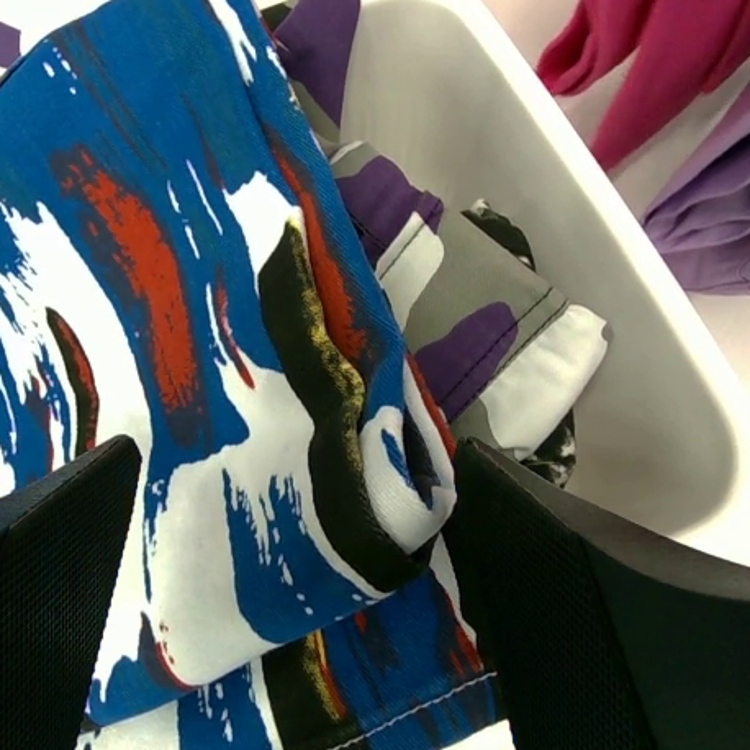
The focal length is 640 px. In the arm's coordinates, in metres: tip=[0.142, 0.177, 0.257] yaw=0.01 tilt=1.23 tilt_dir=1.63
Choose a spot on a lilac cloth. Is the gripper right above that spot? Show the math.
Lilac cloth: pixel (732, 223)
Going straight down, the gripper lands at: (303, 454)
Error right in the picture: about 0.176 m
Error up in the picture: about 0.118 m
Picture right, in the arm's axes = (cos(yaw), sin(yaw)) = (cos(0.01), sin(0.01)) = (1.000, 0.010)
Picture up, in the arm's axes = (-sin(yaw), cos(yaw)) = (-0.010, 1.000)
Move = error right * picture right + error up * picture up = 0.176 * (1.000, 0.010) + 0.118 * (-0.010, 1.000) = (0.175, 0.120) m
Goal = tip + move = (0.142, 0.177) + (0.175, 0.120) = (0.317, 0.297) m
Distance to move = sqrt(0.175^2 + 0.120^2) = 0.212 m
Lined up (within 0.02 m)? 0.212 >= 0.02, so no
